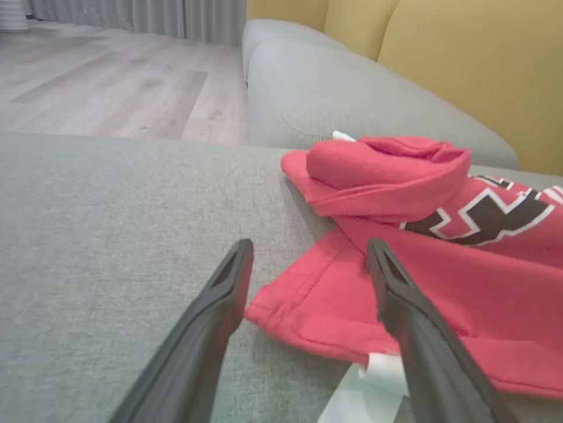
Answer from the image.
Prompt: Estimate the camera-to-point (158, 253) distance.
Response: 0.165 m

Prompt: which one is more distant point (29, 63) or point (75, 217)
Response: Point (29, 63)

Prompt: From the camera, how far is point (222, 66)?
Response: 2.274 m

